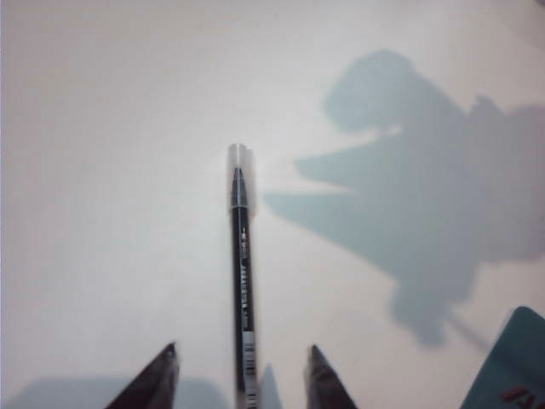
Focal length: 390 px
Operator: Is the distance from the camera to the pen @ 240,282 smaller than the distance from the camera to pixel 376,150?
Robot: Yes
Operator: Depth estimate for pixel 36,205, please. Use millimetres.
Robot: 174 millimetres
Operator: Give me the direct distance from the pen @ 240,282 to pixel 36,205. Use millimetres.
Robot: 100 millimetres
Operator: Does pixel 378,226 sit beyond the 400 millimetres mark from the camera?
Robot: No
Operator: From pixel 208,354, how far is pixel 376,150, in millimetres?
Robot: 129 millimetres
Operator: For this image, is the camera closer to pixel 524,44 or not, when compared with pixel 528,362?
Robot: No
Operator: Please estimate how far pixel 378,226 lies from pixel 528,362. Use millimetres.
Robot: 78 millimetres
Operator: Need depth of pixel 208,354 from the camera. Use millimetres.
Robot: 146 millimetres
